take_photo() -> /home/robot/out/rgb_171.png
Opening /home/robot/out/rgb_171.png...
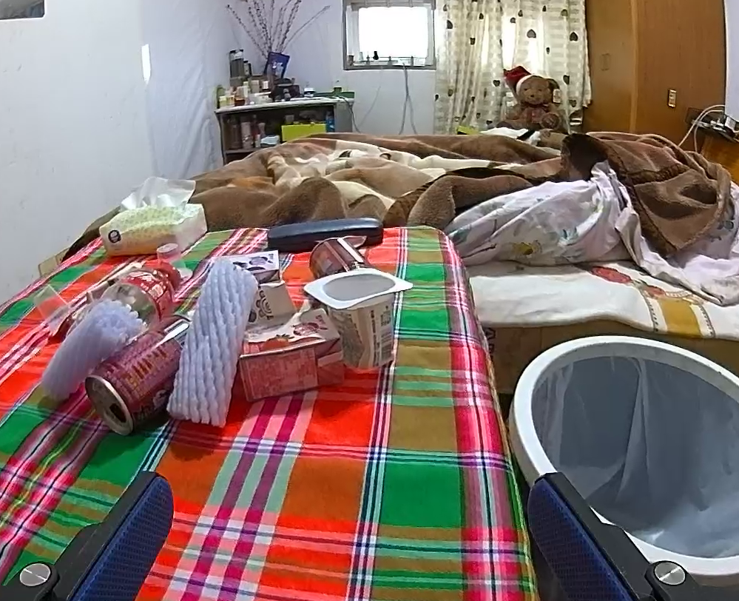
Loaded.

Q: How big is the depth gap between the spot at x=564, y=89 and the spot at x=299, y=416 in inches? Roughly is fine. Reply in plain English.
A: The range offset of the spot at x=564, y=89 beyond the spot at x=299, y=416 is 81 inches.
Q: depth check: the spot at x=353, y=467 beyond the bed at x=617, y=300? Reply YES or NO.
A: NO.
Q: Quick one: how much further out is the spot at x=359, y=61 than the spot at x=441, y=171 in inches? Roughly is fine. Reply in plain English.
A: Compared with the spot at x=441, y=171, the spot at x=359, y=61 is farther from the lens by 59 inches.
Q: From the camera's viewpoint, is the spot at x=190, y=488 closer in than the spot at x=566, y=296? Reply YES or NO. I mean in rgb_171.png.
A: YES.
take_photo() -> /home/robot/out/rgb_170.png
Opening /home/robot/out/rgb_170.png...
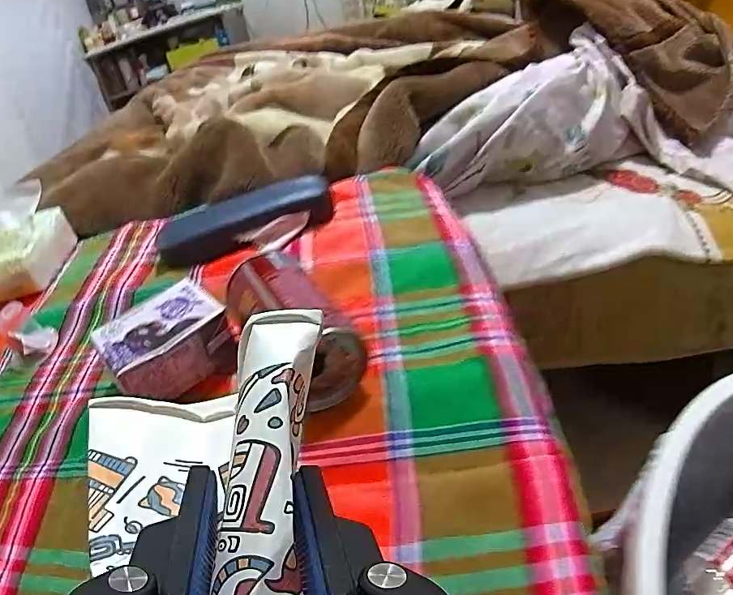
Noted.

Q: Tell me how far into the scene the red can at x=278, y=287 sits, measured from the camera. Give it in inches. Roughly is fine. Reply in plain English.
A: Looking through the camera, the red can at x=278, y=287 is about 10 inches away.
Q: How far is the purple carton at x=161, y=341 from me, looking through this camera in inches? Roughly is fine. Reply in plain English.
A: As far as I can tell, the purple carton at x=161, y=341 is 10 inches from the camera.
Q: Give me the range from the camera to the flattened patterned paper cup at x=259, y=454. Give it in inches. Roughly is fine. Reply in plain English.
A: The camera sees the flattened patterned paper cup at x=259, y=454 at a depth of 4 inches.
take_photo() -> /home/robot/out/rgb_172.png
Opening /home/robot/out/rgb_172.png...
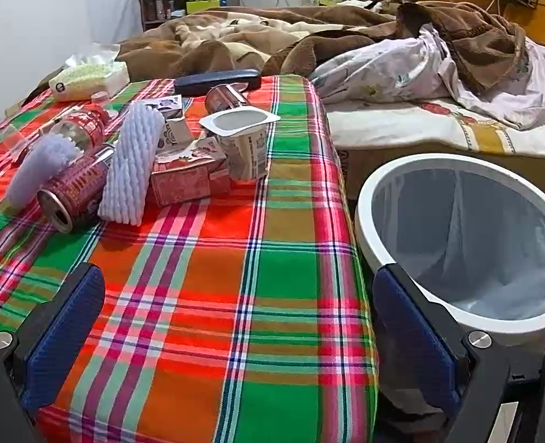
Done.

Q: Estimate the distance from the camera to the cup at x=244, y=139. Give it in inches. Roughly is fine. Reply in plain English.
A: In camera coordinates, the cup at x=244, y=139 has a depth of 12 inches.
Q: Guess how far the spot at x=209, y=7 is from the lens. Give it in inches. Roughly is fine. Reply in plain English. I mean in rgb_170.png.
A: The distance between the lens and the spot at x=209, y=7 is 83 inches.
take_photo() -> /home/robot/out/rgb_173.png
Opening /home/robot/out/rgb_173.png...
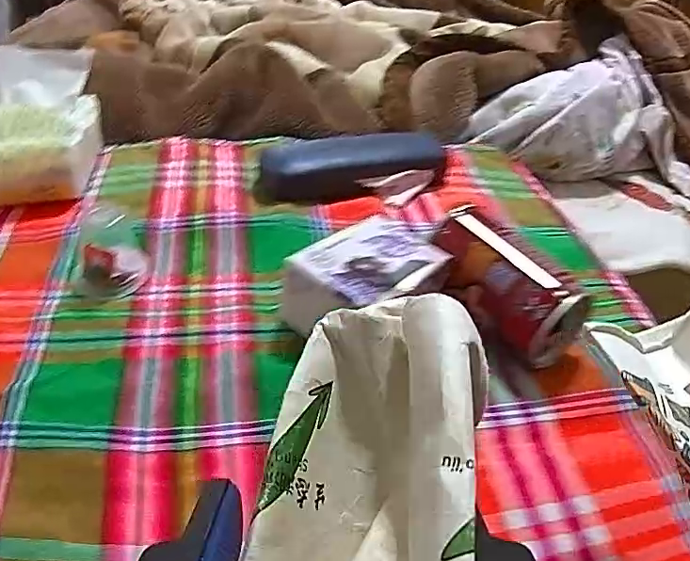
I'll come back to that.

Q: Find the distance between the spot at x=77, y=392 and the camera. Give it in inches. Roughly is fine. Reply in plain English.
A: The spot at x=77, y=392 appears at a camera distance of 9 inches.
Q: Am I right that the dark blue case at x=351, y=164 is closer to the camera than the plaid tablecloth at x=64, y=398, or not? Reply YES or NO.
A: NO.
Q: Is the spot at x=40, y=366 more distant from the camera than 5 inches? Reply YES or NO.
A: YES.
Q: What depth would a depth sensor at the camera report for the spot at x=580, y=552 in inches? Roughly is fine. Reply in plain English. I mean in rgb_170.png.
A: The camera is separated from the spot at x=580, y=552 by 6 inches.
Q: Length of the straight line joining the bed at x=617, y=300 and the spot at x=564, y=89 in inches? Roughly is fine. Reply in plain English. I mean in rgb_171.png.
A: The distance of the bed at x=617, y=300 from the spot at x=564, y=89 is about 87 inches.
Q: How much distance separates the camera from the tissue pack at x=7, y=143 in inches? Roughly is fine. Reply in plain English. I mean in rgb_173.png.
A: From the lens, the tissue pack at x=7, y=143 is about 13 inches away.
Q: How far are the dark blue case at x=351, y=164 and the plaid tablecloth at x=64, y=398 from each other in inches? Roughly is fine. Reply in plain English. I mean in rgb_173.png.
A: The dark blue case at x=351, y=164 and the plaid tablecloth at x=64, y=398 are 10 inches apart.
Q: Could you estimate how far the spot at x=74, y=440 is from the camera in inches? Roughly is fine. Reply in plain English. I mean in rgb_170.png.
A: The estimated depth of the spot at x=74, y=440 from the camera is 9 inches.
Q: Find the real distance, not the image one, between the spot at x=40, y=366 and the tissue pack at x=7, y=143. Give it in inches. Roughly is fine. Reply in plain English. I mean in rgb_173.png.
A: A string stretched from the spot at x=40, y=366 to the tissue pack at x=7, y=143 would measure 7 inches.
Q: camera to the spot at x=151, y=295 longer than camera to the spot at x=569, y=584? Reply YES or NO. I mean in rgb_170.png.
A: YES.
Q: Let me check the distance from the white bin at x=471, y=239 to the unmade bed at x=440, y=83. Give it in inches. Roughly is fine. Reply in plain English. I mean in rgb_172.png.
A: Going straight from the white bin at x=471, y=239 to the unmade bed at x=440, y=83 covers 25 inches.
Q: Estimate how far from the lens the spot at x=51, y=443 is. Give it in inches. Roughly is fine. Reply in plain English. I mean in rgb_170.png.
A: The estimated depth of the spot at x=51, y=443 from the camera is 9 inches.
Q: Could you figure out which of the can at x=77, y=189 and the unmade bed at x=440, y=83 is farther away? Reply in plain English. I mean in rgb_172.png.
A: Measured from the camera, the farther of the can at x=77, y=189 and the unmade bed at x=440, y=83 is the unmade bed.
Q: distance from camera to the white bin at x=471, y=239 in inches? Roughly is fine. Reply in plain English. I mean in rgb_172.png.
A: As far as I can tell, the white bin at x=471, y=239 is 15 inches from the camera.
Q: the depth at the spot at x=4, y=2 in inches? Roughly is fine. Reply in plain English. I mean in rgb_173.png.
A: The camera's distance to the spot at x=4, y=2 comes out to 70 inches.
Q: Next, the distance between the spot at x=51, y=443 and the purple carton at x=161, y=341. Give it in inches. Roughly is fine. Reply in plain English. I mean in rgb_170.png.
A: The estimated distance from the purple carton at x=161, y=341 to the spot at x=51, y=443 is 4 inches.
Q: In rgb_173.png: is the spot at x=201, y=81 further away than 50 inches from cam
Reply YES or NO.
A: NO.
